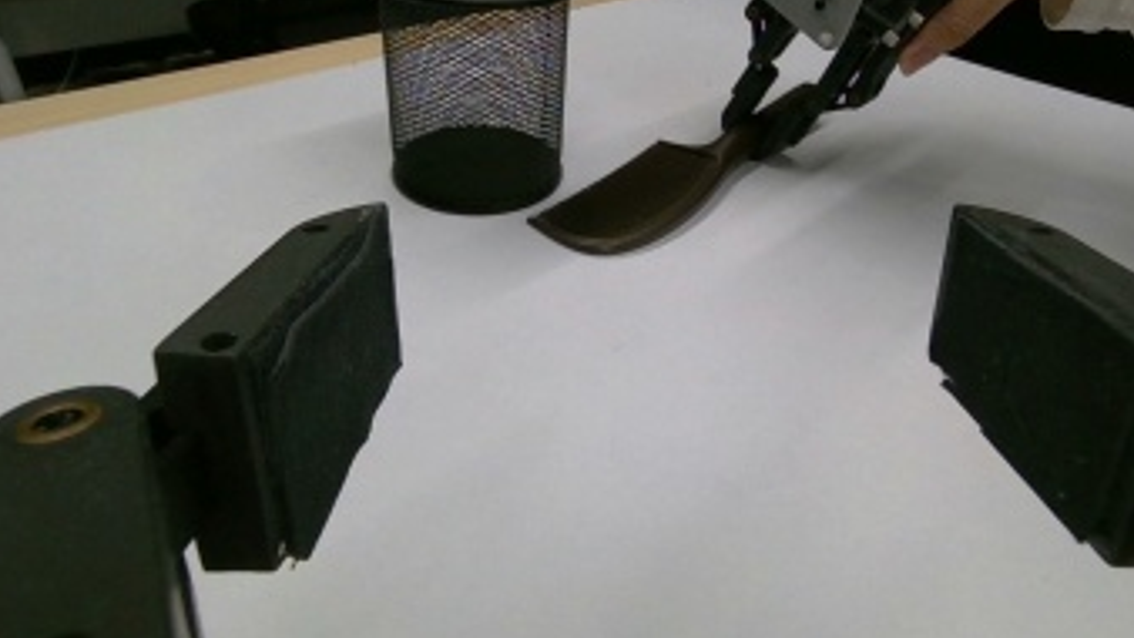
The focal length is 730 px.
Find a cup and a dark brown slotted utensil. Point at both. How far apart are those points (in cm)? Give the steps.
Cup: at (454, 102), depth ~ 30.2 cm
Dark brown slotted utensil: at (639, 203), depth ~ 34.3 cm
Difference across the image ~ 8.7 cm
Depth difference = 34.3 - 30.2 = 4.1 cm
Straight-line distance = sqrt(difference across the image**2 + depth difference**2) = sqrt(8.7**2 + 4.1**2) = 9.6 cm
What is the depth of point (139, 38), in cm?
149.3
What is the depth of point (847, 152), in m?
0.42
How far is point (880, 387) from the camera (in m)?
0.26
